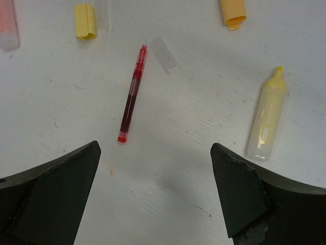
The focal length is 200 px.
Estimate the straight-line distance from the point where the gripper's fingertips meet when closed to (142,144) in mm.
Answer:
82

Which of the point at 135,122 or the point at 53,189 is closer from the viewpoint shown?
the point at 53,189

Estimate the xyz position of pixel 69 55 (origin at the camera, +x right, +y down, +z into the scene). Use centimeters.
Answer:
(-11.8, -8.8, 24.8)

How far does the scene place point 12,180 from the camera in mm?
77

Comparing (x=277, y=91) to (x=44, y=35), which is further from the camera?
(x=44, y=35)

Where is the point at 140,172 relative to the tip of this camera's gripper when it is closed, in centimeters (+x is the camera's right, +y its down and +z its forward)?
(-1.9, 3.7, 7.8)

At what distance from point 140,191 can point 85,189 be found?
107mm

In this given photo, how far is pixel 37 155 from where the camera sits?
0.793 ft

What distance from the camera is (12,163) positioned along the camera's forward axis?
0.244 m

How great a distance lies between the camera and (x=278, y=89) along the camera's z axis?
20.7cm

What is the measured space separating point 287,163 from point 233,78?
110 millimetres

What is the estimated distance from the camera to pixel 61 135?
0.241m

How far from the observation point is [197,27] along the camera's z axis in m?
0.234

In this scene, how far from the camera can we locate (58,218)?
0.309 feet

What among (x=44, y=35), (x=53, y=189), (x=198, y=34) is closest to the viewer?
(x=53, y=189)

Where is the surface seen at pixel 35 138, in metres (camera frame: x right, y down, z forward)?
(-0.158, 0.016, 0.244)

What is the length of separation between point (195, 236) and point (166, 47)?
0.710ft

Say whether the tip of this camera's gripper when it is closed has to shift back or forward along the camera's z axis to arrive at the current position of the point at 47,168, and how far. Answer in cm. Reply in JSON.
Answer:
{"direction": "back", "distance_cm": 5.6}

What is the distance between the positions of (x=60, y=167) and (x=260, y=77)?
216 mm

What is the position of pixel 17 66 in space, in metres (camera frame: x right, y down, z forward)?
(-0.187, -0.075, 0.254)

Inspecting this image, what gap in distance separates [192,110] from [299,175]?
13.4cm

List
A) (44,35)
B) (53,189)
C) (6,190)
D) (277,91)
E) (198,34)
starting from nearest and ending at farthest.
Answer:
(6,190) → (53,189) → (277,91) → (198,34) → (44,35)

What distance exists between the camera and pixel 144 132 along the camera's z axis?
0.756ft

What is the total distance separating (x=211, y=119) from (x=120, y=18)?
16.6 centimetres

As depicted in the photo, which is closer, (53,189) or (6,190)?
(6,190)

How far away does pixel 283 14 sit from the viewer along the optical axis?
22.5 centimetres

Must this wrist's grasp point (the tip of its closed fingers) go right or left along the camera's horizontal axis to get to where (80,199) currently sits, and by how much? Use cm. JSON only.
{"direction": "left", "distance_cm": 4.4}
